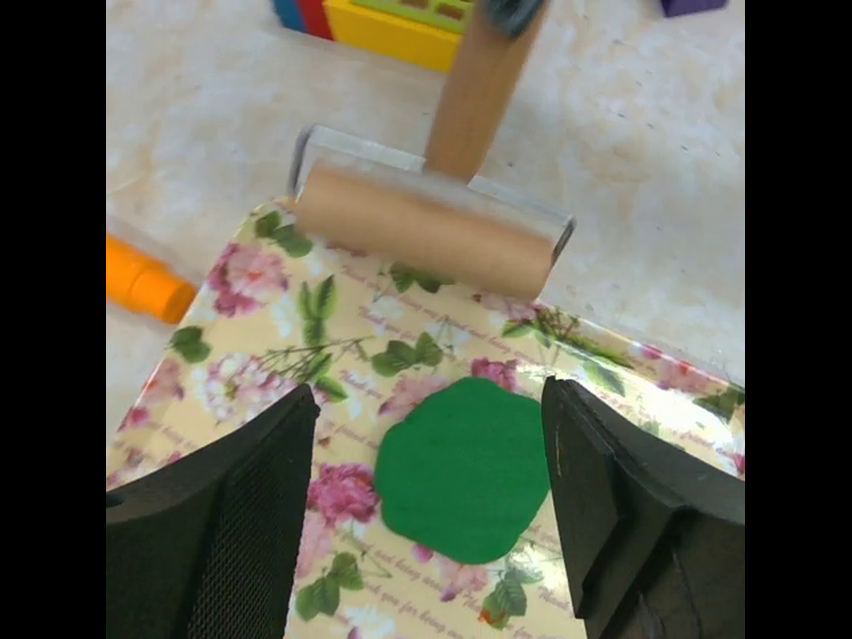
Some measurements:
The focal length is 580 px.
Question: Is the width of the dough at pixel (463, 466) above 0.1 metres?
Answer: nope

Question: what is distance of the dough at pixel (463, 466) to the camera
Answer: 0.281 metres

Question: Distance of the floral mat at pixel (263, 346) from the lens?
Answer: 0.307 metres

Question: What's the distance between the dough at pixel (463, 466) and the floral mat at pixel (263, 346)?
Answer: 0.123 metres

